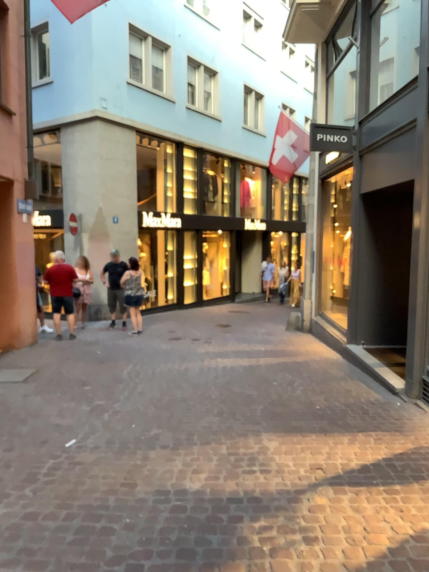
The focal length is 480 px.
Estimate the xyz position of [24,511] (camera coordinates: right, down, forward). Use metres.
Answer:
(-1.03, 1.27, 2.65)

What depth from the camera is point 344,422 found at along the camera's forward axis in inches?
166

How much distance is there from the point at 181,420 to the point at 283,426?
3.02ft

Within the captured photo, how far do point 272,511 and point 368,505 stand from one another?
0.55 metres

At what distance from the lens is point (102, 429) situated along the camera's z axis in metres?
4.07

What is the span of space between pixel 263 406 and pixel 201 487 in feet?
6.16

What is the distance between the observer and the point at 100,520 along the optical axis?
2.56 meters

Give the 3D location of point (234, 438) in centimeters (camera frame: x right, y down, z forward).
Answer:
(17, 127, 387)

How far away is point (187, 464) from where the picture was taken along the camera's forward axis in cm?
333

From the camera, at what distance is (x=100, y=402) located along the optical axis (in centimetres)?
488

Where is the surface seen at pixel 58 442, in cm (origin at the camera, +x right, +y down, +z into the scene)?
(-120, 125, 373)

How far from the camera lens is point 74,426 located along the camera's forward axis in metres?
4.11

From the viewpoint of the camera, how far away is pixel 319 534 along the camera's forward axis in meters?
2.41

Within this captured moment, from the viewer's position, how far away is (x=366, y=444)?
367 cm

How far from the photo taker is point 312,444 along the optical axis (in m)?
3.68
